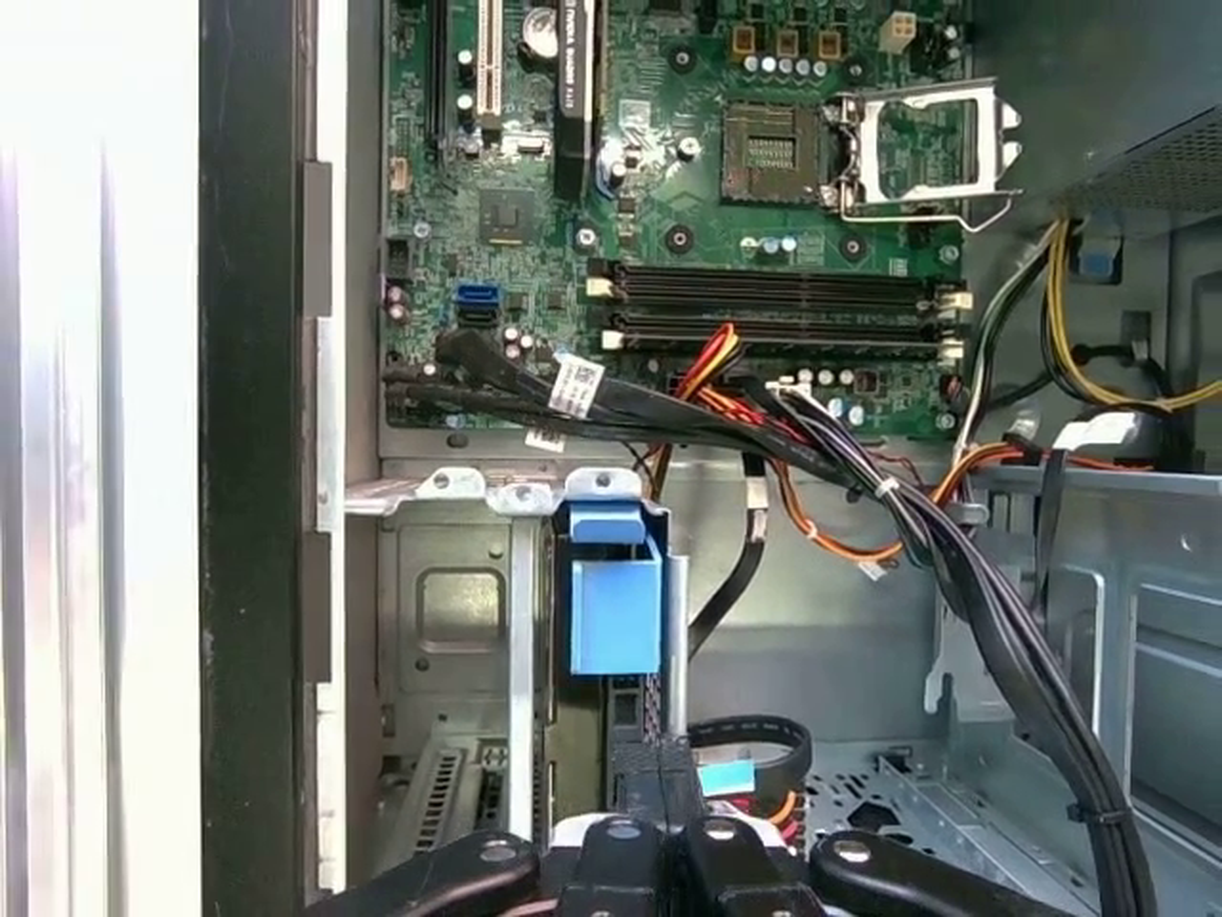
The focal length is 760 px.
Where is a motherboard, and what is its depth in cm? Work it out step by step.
Location: (613, 170)
Opposite edges: (384, 210), (936, 218)
Span in pixels = sqrt((936 - 384)^2 + (218 - 210)^2) = 552 px
True span ≈ 22.7 cm
Distance = focal length * true span / span in pixels = 760 * 22.7 / 552 = 31.3 cm
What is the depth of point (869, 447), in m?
0.33
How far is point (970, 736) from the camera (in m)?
0.32
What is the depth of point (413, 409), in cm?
30.6
